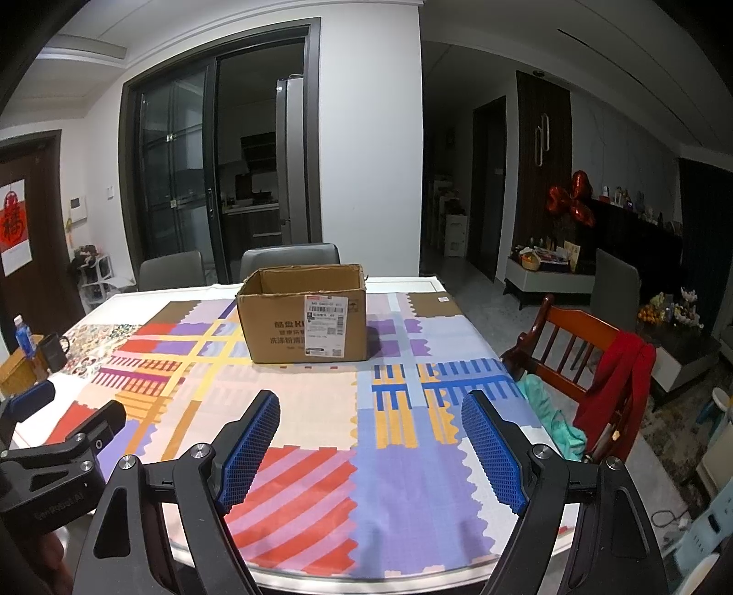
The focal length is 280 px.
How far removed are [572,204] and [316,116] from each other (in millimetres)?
2336

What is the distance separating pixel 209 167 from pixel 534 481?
6.699ft

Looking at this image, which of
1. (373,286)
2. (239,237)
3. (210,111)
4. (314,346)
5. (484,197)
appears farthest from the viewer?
(239,237)

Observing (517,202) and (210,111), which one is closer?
(210,111)

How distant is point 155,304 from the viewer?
81.9cm

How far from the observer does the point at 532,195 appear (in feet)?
7.203

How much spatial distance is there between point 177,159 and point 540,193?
10.106 feet

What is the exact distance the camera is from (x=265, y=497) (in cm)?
28.5

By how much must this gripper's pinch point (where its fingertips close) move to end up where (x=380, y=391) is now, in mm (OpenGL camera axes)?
(14, -94, -343)

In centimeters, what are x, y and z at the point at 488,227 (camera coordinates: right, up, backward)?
(139.4, 104.2, -305.0)

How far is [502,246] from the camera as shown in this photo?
2.688 meters

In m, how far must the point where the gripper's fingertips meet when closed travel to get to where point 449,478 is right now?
0.276

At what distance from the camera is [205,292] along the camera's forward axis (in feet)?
2.937

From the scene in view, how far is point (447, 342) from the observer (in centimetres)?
60.4

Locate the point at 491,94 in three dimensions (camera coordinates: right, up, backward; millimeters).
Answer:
(1348, 2468, -2211)

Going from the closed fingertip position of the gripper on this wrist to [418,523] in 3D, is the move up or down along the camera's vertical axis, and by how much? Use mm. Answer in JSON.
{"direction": "down", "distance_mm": 207}

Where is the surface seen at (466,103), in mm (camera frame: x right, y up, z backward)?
(1285, 2851, -2847)

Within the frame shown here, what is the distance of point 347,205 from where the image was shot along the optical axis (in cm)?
156.1

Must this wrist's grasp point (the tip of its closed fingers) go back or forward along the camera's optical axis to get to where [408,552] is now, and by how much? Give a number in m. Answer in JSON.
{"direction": "forward", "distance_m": 0.098}

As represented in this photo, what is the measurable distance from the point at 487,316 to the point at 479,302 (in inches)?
9.82

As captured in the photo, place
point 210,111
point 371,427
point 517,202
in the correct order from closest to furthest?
point 371,427 < point 210,111 < point 517,202

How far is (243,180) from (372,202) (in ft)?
9.654

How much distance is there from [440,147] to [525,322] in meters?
3.019

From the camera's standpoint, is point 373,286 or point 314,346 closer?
point 314,346

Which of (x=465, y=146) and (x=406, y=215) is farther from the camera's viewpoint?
(x=465, y=146)

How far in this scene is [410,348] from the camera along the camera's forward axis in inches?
23.06

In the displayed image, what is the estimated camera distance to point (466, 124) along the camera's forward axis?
9.891 feet
